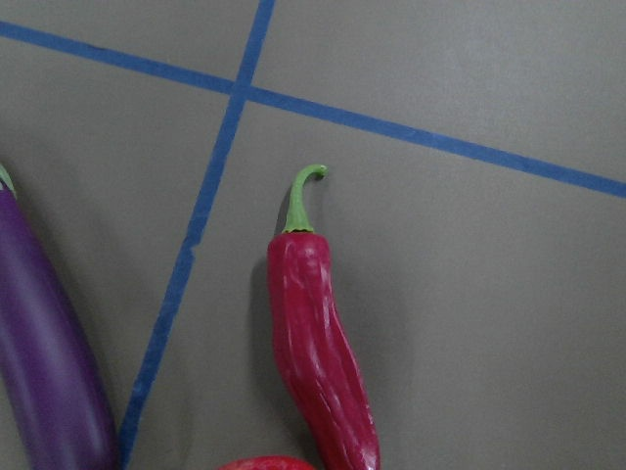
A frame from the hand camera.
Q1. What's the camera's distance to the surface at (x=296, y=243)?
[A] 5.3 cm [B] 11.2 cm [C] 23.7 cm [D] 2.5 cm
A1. C

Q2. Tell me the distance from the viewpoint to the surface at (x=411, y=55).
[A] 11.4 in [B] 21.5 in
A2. A

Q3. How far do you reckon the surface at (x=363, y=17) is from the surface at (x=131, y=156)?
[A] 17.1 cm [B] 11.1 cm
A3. A

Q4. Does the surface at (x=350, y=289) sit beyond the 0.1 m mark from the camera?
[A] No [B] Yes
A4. B

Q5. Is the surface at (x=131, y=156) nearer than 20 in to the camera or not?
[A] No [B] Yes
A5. B

